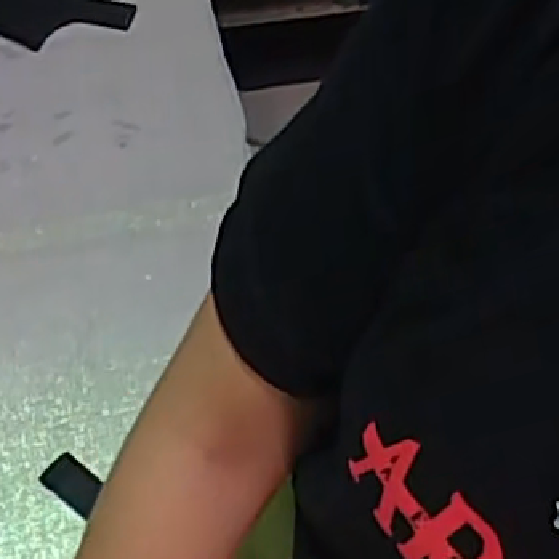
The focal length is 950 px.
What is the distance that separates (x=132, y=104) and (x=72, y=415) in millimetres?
257

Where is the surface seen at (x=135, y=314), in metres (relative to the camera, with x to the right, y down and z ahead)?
(-0.099, 0.024, 0.643)

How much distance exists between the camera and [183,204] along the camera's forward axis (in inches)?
27.24

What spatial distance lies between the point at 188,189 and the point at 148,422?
33.7 cm

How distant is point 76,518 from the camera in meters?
0.578

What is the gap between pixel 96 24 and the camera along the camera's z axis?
0.761 m

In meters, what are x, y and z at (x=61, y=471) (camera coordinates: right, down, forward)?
(-0.138, 0.121, 0.588)

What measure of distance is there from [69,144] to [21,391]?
0.202 metres

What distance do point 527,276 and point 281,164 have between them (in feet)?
0.456

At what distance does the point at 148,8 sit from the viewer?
77.4 cm

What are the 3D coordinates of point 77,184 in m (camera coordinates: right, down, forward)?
(-0.149, -0.069, 0.696)

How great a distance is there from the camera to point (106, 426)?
605 mm

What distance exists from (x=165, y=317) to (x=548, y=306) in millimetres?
426

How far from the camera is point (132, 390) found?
0.616 m

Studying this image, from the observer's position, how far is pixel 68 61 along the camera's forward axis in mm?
741

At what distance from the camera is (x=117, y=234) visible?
67.4 cm

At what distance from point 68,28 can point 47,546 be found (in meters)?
0.409

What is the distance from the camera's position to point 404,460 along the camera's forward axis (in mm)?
258
